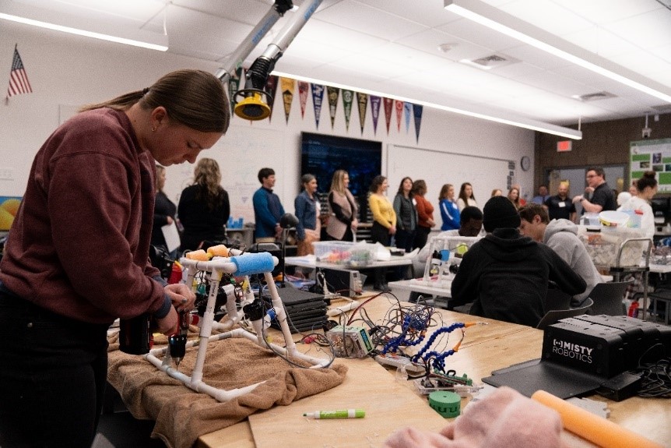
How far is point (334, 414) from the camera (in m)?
1.138
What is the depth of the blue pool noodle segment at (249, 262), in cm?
135.6
